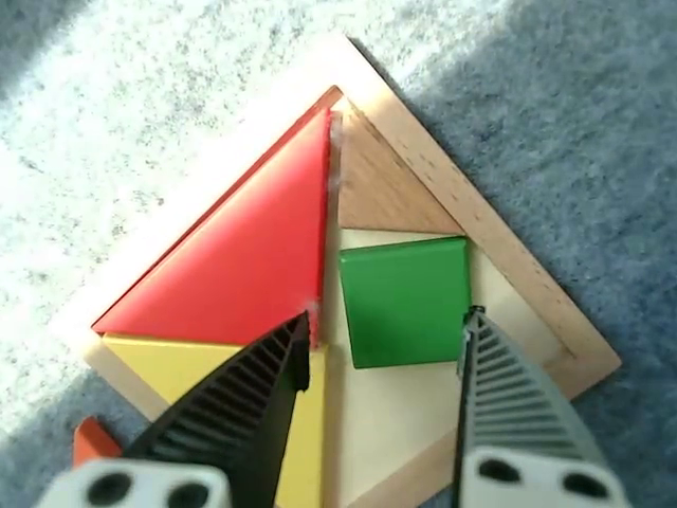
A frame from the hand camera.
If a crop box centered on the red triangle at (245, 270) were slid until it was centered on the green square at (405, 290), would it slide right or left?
Right
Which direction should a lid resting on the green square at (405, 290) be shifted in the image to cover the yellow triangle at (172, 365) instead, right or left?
Left
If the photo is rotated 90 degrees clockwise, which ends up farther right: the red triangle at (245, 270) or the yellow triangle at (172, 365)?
The red triangle
